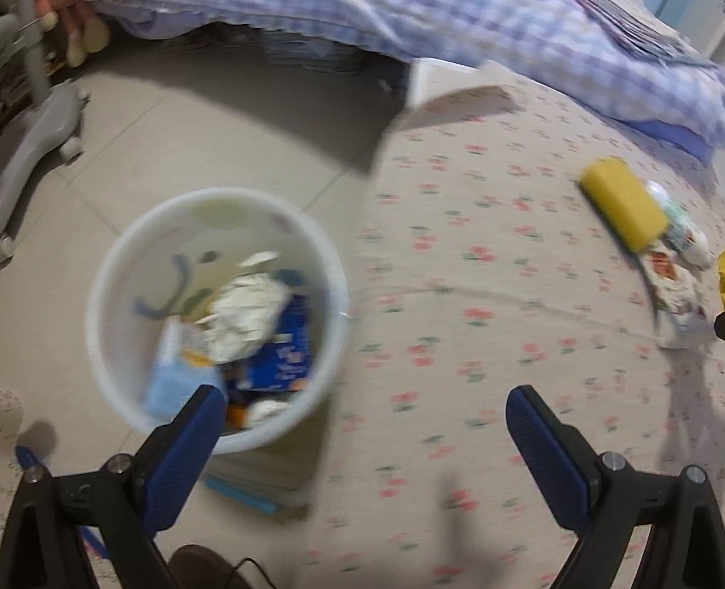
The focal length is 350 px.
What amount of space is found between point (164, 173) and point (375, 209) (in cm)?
61.0

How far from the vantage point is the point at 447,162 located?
0.869 feet

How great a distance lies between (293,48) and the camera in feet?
2.42

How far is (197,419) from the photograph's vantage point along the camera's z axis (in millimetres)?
86

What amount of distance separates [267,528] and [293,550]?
50 millimetres

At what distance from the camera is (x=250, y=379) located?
26.2 cm

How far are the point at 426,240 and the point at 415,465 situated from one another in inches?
5.68

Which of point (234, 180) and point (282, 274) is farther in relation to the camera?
point (234, 180)

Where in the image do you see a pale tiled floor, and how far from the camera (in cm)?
[165, 125], 68.6 cm

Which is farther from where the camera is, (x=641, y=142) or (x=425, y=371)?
(x=641, y=142)

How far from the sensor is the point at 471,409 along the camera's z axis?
0.609ft

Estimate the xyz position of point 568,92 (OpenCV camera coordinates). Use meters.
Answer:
(0.262, -0.258, 0.331)

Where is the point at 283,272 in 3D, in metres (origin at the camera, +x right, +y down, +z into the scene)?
(-0.073, -0.020, 0.314)

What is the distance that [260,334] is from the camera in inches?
9.97

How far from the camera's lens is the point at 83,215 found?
57.0 cm

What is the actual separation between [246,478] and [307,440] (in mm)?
83

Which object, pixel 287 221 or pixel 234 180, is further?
pixel 234 180

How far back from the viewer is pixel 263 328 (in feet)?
0.84
